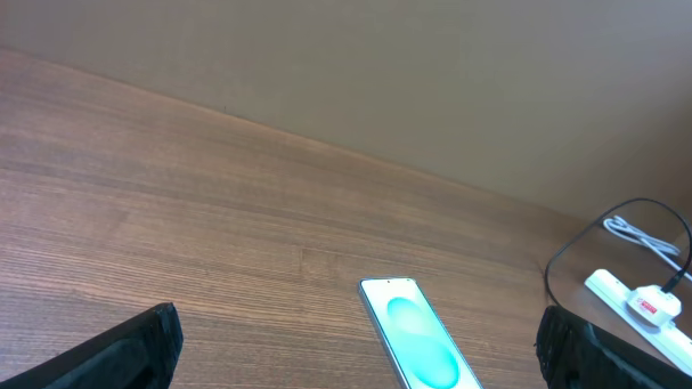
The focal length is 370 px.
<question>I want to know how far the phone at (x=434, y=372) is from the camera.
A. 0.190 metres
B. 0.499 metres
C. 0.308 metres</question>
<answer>C</answer>
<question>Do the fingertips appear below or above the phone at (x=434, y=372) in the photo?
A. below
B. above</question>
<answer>B</answer>
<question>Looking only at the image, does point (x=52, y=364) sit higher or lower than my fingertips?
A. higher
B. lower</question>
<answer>B</answer>
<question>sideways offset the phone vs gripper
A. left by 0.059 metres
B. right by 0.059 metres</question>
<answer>B</answer>
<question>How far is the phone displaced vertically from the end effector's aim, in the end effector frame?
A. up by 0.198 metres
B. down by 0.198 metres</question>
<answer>B</answer>
